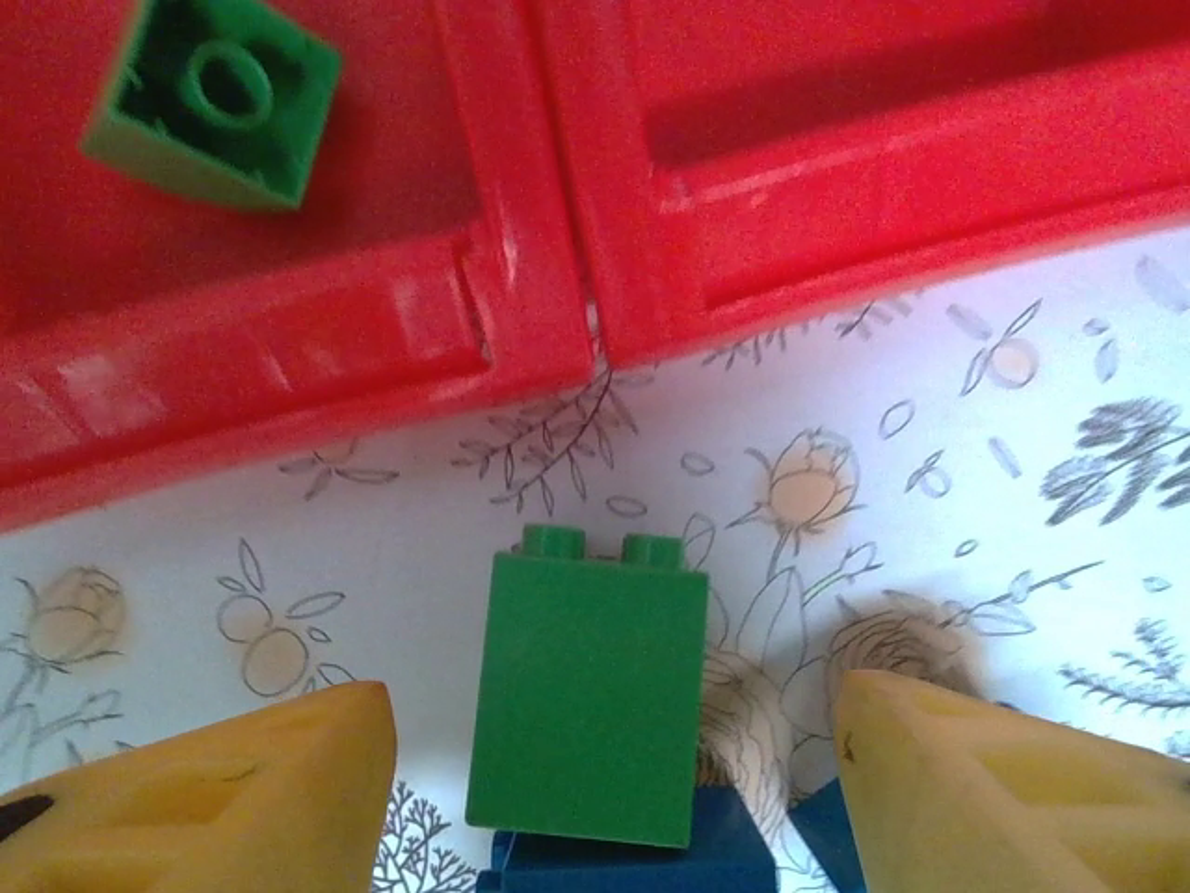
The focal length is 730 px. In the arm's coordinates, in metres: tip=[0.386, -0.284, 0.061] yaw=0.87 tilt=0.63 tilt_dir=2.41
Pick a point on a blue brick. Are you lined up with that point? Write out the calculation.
Blue brick: at (614, 866)
Spot straight below the gripper: (613, 701)
Gap right in the picture ≈ 0.000 m
Gap up in the picture ≈ -0.022 m
Picture right, in the arm's axes = (cos(yaw), sin(yaw)) = (cos(0.87), sin(0.87)) = (0.645, 0.764)
Picture up, in the arm's axes = (-sin(yaw), cos(yaw)) = (-0.764, 0.645)
Move = gap right × picture right + gap up × picture up = 0.000 × (0.645, 0.764) + (-0.022) × (-0.764, 0.645) = (0.017, -0.014) m
Goal = tip + move = (0.386, -0.284) + (0.017, -0.014) = (0.403, -0.298) m
Distance to move = √(0.017² + (-0.014)²) = 0.022 m
Lined up (within 0.02 m)? 0.022 ≥ 0.02, so no
